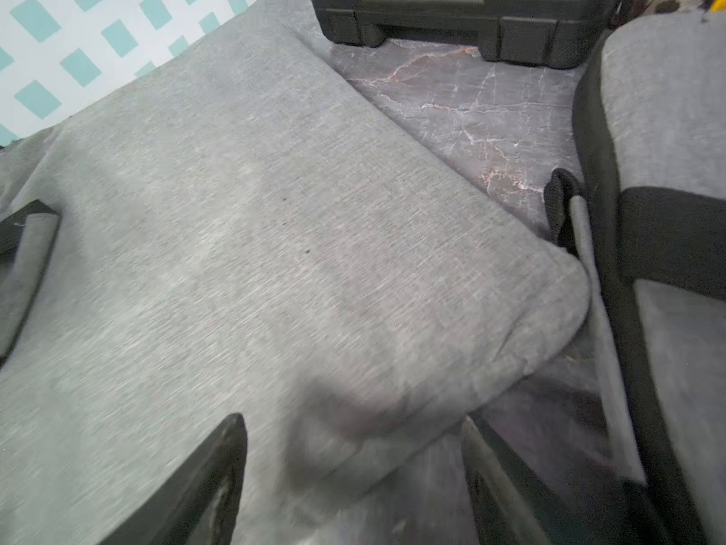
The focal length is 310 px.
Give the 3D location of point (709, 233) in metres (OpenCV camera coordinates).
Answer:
(0.121, -0.013, 0.109)

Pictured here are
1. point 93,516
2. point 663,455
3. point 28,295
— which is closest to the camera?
point 663,455

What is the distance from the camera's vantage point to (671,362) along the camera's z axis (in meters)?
0.100

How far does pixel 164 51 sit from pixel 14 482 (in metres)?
0.518

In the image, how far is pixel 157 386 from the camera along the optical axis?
0.136 m

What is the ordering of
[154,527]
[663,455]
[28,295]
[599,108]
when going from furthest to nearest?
[28,295]
[599,108]
[663,455]
[154,527]

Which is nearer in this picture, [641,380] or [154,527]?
[154,527]

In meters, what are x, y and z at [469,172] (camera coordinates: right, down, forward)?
(0.066, -0.058, 0.190)

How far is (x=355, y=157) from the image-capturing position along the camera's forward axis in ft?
0.580

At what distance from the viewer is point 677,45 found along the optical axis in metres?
0.152

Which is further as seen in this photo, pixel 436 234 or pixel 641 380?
pixel 436 234

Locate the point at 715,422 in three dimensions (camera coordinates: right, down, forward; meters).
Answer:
(0.100, 0.040, 0.090)

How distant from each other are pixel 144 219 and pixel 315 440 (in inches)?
6.70

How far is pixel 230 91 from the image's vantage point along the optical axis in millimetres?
246

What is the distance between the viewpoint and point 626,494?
0.094m

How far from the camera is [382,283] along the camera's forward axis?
0.134 m

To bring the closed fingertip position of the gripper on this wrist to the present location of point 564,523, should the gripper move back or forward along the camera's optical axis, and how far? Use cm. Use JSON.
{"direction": "back", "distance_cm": 3.6}

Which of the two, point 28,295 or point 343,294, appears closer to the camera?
point 343,294

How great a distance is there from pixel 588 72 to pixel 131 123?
0.337 meters

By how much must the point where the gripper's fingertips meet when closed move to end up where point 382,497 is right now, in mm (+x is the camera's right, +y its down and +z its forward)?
(9, 35, 29)

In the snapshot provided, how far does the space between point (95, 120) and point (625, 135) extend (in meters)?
0.398

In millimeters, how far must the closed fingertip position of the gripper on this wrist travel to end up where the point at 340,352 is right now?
35

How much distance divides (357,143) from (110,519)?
0.198m

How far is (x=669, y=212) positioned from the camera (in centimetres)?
11.6

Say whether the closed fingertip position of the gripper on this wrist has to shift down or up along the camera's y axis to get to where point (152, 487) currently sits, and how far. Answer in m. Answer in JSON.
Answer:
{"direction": "down", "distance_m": 0.028}

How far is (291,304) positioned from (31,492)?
5.27 inches

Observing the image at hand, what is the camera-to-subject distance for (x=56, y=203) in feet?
0.770
